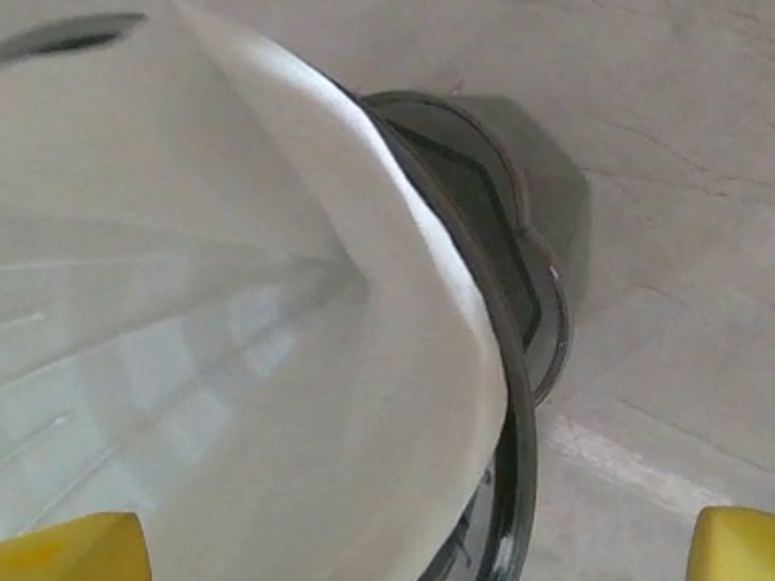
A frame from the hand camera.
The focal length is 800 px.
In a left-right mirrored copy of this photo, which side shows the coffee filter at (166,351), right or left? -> Right.
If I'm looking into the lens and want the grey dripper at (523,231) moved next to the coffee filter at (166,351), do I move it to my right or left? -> Right.
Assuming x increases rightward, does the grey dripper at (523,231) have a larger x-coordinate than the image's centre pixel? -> Yes.
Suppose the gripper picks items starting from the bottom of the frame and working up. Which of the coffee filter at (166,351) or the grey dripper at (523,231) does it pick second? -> The grey dripper.
